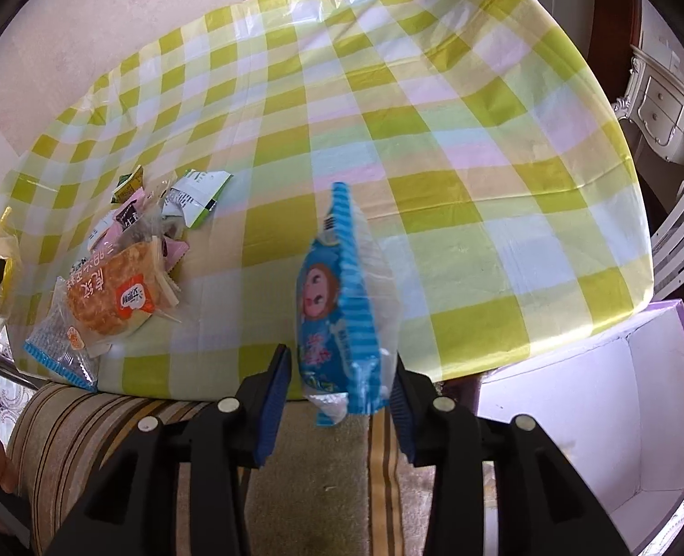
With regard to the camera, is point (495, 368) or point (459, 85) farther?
point (459, 85)

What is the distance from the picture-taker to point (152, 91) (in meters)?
0.367

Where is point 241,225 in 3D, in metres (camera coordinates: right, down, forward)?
(-0.077, -0.041, 0.203)

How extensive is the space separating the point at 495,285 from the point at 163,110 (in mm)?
572

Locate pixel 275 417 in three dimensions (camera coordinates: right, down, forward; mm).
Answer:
(-22, 46, 82)

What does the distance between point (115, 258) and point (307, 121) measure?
8.93 inches

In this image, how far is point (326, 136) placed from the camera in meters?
0.243

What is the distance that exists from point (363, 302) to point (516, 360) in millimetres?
114

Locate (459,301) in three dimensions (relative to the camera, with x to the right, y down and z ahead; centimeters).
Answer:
(6.6, 1.3, 14.8)

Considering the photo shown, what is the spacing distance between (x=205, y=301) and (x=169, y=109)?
17.20 inches

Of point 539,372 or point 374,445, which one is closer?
point 374,445

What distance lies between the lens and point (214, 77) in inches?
14.36

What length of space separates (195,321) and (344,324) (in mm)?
136

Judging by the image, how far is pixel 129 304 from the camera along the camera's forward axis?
0.130 m

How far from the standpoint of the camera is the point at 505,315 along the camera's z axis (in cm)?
13.9

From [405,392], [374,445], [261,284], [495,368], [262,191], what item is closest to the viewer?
[405,392]

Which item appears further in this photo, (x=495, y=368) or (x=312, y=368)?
(x=495, y=368)

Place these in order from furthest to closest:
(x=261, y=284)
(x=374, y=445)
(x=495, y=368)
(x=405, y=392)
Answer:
(x=261, y=284) > (x=495, y=368) > (x=374, y=445) > (x=405, y=392)

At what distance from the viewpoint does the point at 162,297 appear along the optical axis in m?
0.148

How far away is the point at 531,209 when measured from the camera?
0.169 metres

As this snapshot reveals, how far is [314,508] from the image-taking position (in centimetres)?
8.4

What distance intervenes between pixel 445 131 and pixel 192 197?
22.9 centimetres

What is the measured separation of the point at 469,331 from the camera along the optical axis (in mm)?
140
